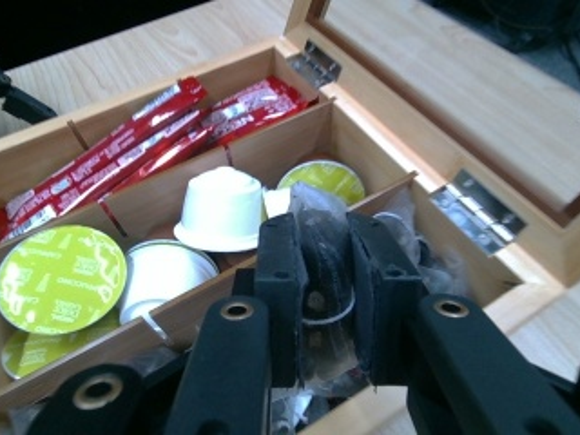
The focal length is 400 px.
Prompt: Should I advise someone starting from the cup to search to the right in the image for the lid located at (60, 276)?
Response: no

Prompt: Which way would you flick the lid, right or left from the camera's view, to widen its gap to the cup?
Response: left

